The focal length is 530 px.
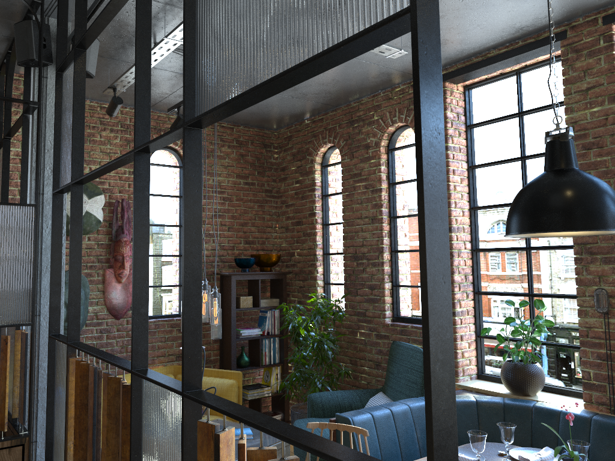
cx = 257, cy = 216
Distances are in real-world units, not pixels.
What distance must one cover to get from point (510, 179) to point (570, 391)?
5.16 feet

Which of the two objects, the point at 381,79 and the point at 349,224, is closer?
the point at 381,79

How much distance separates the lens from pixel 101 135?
16.5 feet

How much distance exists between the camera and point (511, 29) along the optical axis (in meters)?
3.61

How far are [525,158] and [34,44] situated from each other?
11.5 ft

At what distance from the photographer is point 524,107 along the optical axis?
4019 mm

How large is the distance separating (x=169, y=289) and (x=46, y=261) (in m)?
2.28

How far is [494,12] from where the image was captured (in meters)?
3.38

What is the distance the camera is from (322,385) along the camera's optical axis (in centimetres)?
459

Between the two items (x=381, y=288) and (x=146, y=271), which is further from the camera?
(x=381, y=288)

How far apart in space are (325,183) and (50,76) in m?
3.12

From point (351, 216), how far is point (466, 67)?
1689mm

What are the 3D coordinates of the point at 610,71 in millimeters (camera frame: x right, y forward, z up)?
(2182, 3273, 898)

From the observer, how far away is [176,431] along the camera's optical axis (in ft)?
4.48

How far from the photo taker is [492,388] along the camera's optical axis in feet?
12.7

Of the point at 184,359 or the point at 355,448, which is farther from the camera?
the point at 355,448

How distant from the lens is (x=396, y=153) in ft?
15.9

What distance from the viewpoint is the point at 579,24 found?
11.3 ft

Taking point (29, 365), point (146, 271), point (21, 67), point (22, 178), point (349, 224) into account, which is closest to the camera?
point (146, 271)

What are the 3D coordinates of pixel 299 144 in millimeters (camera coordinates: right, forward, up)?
(468, 5822, 798)

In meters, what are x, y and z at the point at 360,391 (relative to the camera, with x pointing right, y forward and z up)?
(0.88, 4.49, -1.48)

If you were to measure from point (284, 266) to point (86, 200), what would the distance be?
231 cm

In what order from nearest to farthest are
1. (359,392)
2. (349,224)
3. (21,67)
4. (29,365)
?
1. (29,365)
2. (21,67)
3. (359,392)
4. (349,224)
